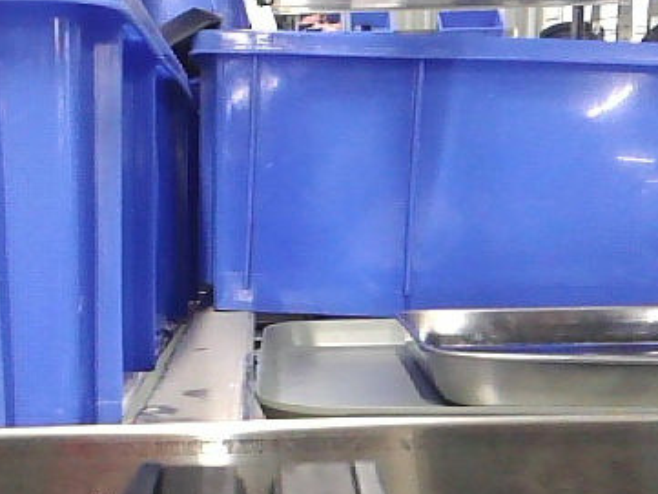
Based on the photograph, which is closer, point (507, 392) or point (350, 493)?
point (350, 493)

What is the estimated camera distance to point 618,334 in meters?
0.544

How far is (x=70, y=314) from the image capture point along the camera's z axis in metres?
0.292

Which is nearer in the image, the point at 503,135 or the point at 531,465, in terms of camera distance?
the point at 531,465

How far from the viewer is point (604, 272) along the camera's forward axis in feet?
1.911

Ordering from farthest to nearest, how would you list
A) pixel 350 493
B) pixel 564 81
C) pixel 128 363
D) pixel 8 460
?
pixel 564 81, pixel 128 363, pixel 8 460, pixel 350 493

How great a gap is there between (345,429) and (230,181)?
0.296m

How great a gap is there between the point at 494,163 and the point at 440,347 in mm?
145

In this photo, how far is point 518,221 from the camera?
582 mm

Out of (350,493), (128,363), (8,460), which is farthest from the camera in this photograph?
(128,363)

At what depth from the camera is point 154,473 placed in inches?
4.14

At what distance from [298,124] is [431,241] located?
0.370ft

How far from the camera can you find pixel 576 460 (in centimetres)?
29.3

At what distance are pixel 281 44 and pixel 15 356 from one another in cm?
28.6

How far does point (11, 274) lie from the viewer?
0.293 metres

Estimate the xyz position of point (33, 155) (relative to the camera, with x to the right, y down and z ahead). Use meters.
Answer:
(-0.097, -0.030, 0.289)

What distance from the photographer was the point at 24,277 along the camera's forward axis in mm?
293

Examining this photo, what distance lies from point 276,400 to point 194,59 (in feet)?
0.708

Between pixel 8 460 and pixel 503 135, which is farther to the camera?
pixel 503 135

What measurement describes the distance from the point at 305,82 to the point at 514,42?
0.121 metres

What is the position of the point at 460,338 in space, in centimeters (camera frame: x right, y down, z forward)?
(7.3, 5.1, 51.1)

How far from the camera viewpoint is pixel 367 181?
1.871ft

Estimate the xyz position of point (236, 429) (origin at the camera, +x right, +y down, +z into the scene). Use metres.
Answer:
(-0.032, 0.063, 0.308)
